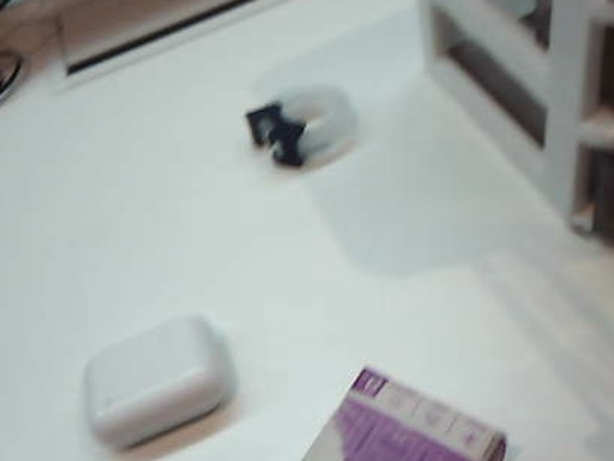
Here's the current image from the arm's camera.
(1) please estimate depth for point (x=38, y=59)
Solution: The camera is 0.497 meters from point (x=38, y=59).
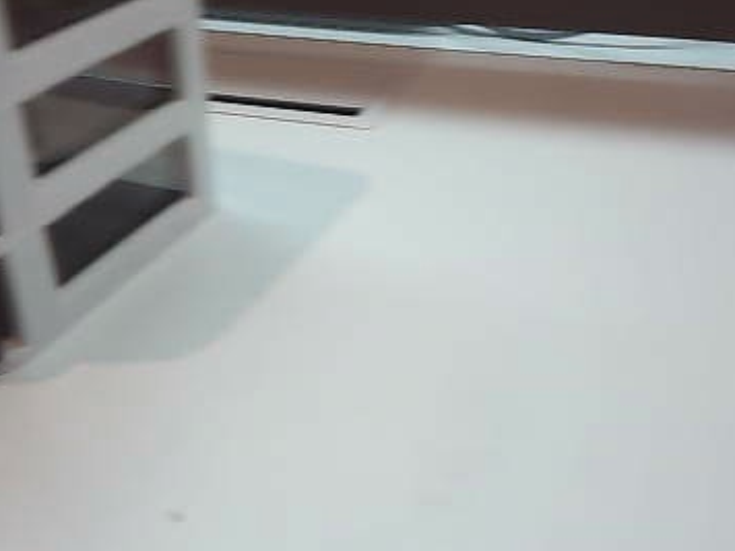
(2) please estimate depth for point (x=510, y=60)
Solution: The camera is 0.662 meters from point (x=510, y=60).
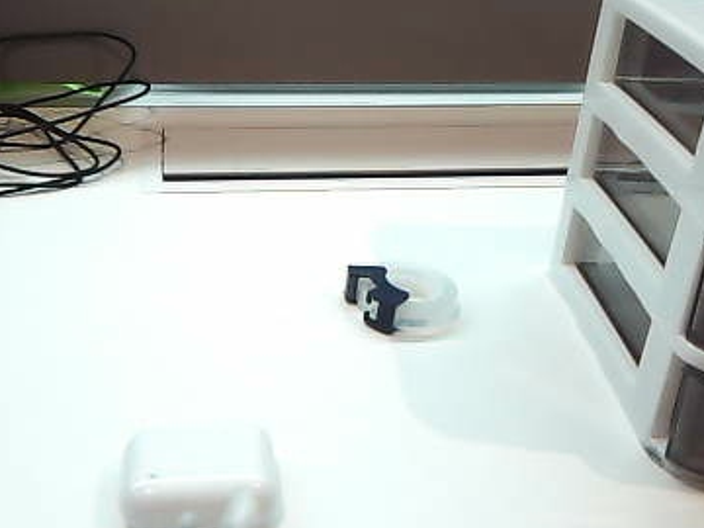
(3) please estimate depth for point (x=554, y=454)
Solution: The camera is 0.365 meters from point (x=554, y=454).
